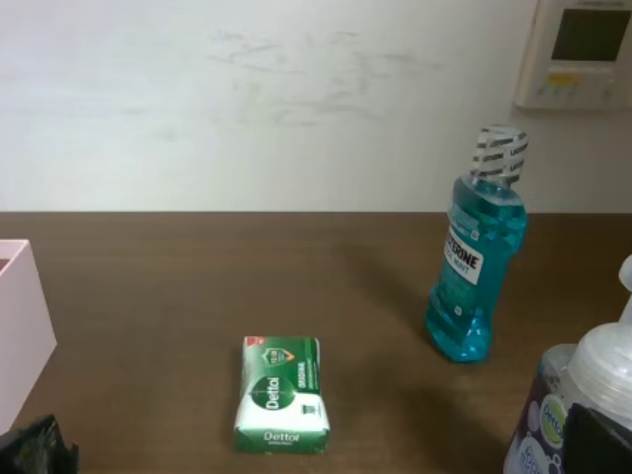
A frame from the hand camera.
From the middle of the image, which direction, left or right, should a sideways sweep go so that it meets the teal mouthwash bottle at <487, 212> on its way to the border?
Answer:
right
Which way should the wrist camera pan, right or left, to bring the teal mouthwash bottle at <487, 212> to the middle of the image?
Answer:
right
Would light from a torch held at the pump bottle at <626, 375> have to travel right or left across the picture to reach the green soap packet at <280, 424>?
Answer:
left
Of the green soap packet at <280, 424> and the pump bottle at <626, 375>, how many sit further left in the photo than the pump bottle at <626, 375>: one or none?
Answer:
one
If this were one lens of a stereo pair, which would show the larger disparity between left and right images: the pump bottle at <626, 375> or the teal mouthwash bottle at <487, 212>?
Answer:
the pump bottle
